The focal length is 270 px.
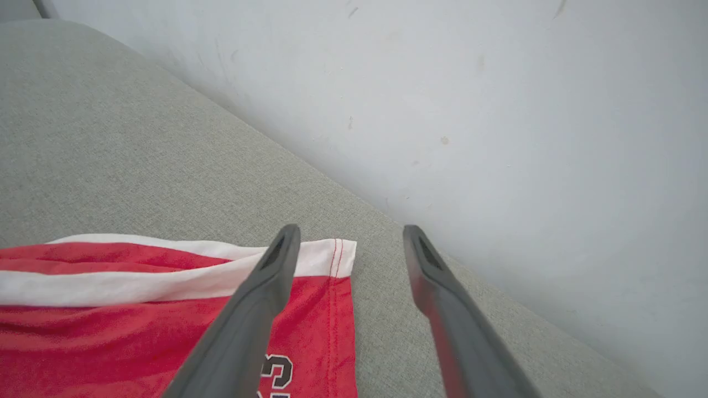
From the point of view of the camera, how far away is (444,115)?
1.016 ft

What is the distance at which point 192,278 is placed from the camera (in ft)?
0.620

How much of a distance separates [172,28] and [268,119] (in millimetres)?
246

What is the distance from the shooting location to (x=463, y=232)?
383mm

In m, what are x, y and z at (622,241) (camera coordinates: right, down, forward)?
(0.281, 0.023, 0.279)

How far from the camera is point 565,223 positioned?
0.301 metres

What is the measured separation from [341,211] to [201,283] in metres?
0.136

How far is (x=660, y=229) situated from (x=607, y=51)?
178mm

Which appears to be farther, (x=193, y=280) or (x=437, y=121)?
(x=437, y=121)

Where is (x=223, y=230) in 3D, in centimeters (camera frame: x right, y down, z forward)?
(-11.1, 0.8, 22.9)

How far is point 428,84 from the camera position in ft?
0.985

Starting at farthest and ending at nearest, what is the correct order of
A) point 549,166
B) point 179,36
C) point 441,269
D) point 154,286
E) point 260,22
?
point 179,36 → point 260,22 → point 549,166 → point 154,286 → point 441,269

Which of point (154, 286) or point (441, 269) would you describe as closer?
point (441, 269)

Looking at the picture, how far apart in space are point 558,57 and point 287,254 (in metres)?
0.283

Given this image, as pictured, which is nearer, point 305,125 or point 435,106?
point 435,106

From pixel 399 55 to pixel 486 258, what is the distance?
0.937 feet

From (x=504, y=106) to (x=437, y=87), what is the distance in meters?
0.072

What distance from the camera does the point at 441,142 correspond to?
329mm

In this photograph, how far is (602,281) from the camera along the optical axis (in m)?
0.312

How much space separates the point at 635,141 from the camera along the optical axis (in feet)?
0.755

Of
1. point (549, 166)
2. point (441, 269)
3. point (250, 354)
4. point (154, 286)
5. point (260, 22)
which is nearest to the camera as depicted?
point (250, 354)

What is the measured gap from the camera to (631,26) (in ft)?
0.636

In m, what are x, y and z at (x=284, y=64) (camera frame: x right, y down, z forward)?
(-0.101, -0.224, 0.391)
